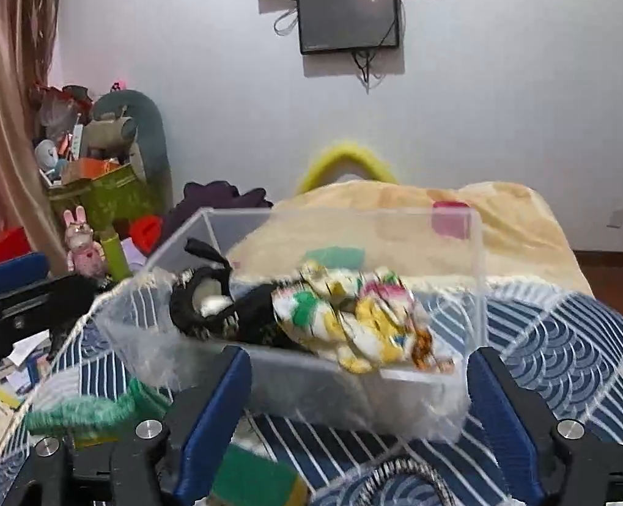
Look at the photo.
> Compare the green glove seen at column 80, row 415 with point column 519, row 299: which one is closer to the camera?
The green glove seen at column 80, row 415
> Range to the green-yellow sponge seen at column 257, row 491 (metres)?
About 0.169 metres
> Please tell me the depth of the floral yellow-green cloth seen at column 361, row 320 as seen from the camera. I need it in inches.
About 7.3 inches
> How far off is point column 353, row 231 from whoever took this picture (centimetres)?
About 31.7 centimetres
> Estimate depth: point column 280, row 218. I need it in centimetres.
About 33.5 centimetres
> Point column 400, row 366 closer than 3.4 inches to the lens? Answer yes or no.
No
